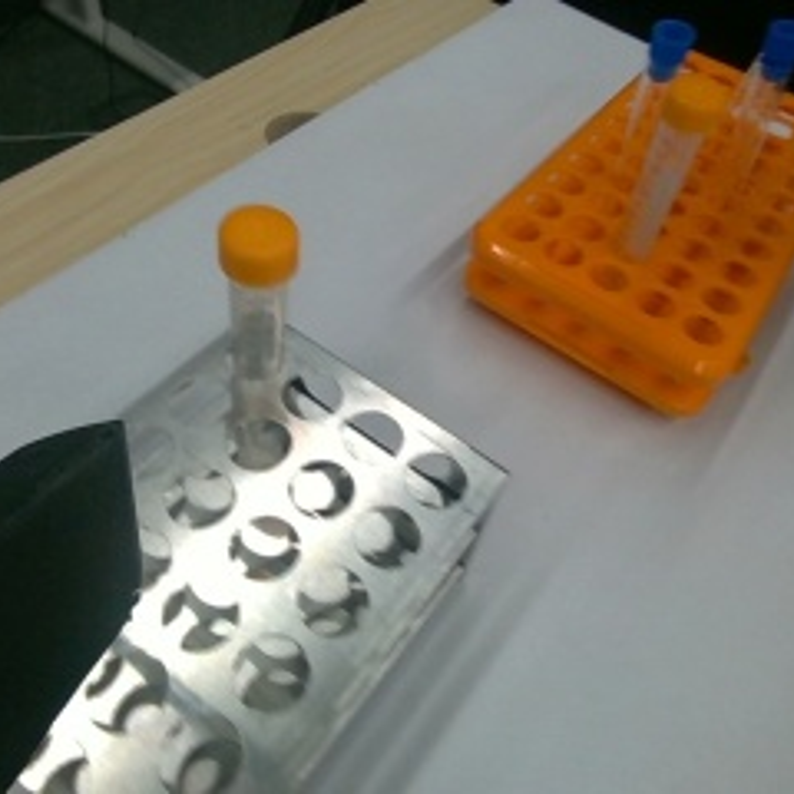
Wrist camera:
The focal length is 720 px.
- When the orange cap at pixel (x=256, y=226) is moved over to the orange rack at pixel (x=650, y=322), does it end up farther from the camera or closer to it?
= farther
- Which side of the orange cap at pixel (x=256, y=226) is the orange rack at pixel (x=650, y=322) on in the image, left or right?
= right
- Does the orange cap at pixel (x=256, y=226) have a width below 0.04 m?
= Yes
